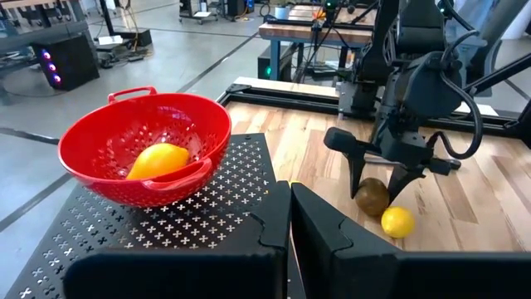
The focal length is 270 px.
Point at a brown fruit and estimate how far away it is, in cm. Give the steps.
Position in the image: (371, 198)
Endpoints: (361, 209), (383, 183)
Apparent span = √((383 - 361)² + (209 - 183)²) = 34 px
Physical span ≈ 5.6 cm
Depth = focal length · physical span / apparent span = 270 · 5.6 / 34 = 44.5 cm
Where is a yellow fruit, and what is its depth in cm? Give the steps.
Position in the image: (397, 217)
Endpoints: (381, 222), (414, 222)
Apparent span = 414 - 381 = 33 px
Physical span ≈ 5.0 cm
Depth = focal length · physical span / apparent span = 270 · 5.0 / 33 = 40.9 cm
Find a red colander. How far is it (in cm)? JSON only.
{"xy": [181, 120], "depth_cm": 31.8}
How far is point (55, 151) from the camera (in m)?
2.067
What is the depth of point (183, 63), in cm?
370.7
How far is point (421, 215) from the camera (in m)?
0.440
